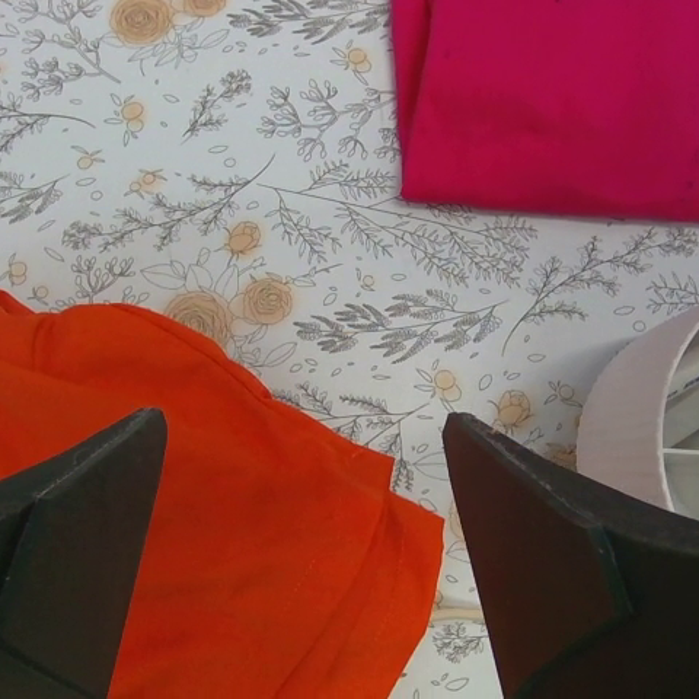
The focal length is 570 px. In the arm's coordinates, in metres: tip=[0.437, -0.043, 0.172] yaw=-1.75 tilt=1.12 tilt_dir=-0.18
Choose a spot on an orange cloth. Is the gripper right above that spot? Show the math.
Orange cloth: pixel (286, 583)
Going straight down, the gripper lands at: (309, 457)
Gap right in the image ≈ -0.010 m
Gap up in the image ≈ -0.053 m
Image right, in the arm's axes = (cos(yaw), sin(yaw)) = (cos(-1.75), sin(-1.75)) = (-0.178, -0.984)
Image up, in the arm's axes = (-sin(yaw), cos(yaw)) = (0.984, -0.178)
Move = gap right × image right + gap up × image up = -0.010 × (-0.178, -0.984) + (-0.053) × (0.984, -0.178) = (-0.050, 0.019) m
New position = tip + move = (0.437, -0.043) + (-0.050, 0.019) = (0.387, -0.024) m
Length of the move = √((-0.050)² + 0.019²) = 0.053 m
Lined up (within 0.02 m)? 0.053 ≥ 0.02, so no
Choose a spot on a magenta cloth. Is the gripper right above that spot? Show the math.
Magenta cloth: pixel (571, 108)
Going straight down, the gripper lands at: (309, 457)
Gap right in the image ≈ 0.144 m
Gap up in the image ≈ 0.188 m
Image right, in the arm's axes = (cos(yaw), sin(yaw)) = (cos(-1.75), sin(-1.75)) = (-0.178, -0.984)
Image up, in the arm's axes = (-sin(yaw), cos(yaw)) = (0.984, -0.178)
Move = gap right × image right + gap up × image up = 0.144 × (-0.178, -0.984) + 0.188 × (0.984, -0.178) = (0.159, -0.175) m
New position = tip + move = (0.437, -0.043) + (0.159, -0.175) = (0.596, -0.218) m
Length of the move = √(0.159² + (-0.175)²) = 0.236 m
Lined up (within 0.02 m)? 0.236 ≥ 0.02, so no
